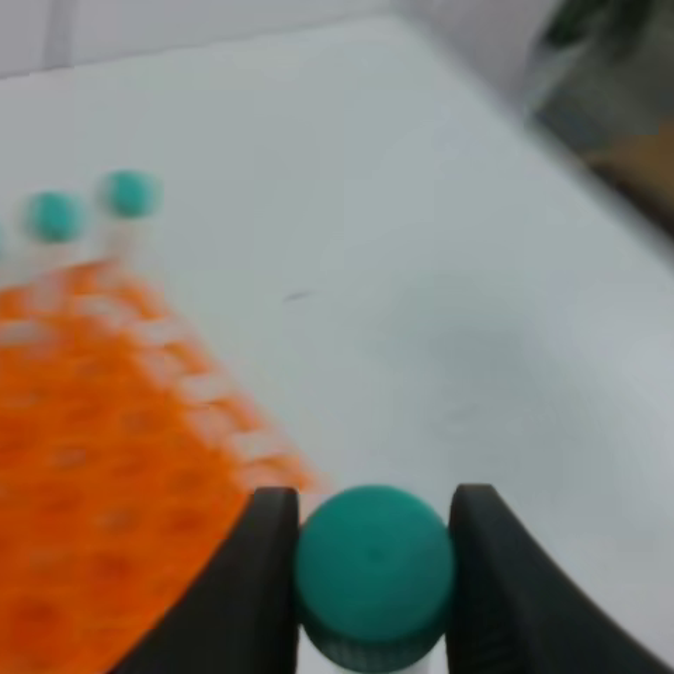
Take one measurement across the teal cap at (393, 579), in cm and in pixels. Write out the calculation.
Real size ≈ 1.9 cm
Endpoints: (295, 579), (452, 579)
Size in the image = 452 - 295 = 157 px
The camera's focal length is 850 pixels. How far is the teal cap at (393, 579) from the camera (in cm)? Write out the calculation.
Depth = focal length * real size / size in the image = 850 * 1.9 / 157 = 10.3 cm
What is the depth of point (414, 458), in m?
0.489
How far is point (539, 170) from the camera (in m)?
0.732
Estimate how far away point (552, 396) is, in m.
0.565
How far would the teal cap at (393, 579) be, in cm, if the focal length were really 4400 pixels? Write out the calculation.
Depth = focal length * real size / size in the image = 4400 * 1.9 / 157 = 53.2 cm
